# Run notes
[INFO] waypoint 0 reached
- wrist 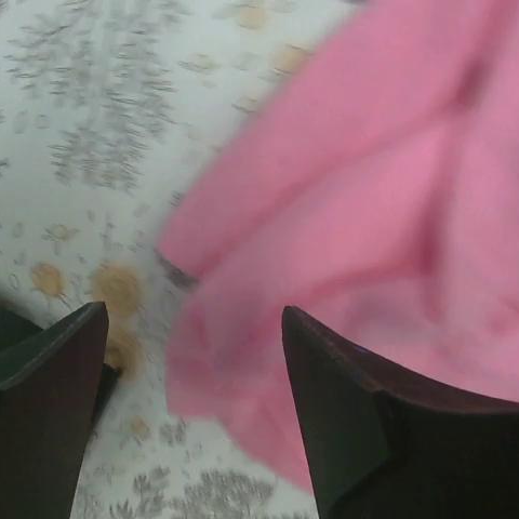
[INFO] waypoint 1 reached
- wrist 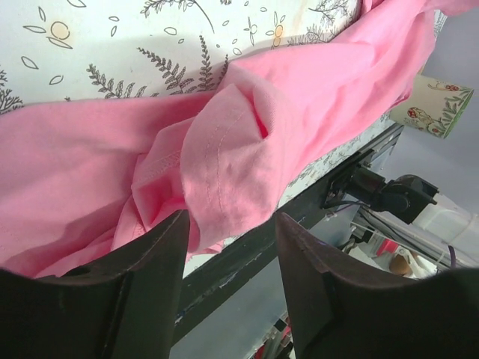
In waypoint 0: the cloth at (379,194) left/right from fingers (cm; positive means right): 7.3
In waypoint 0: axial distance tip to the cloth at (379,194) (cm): 4.5
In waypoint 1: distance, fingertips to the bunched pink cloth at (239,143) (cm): 3.8
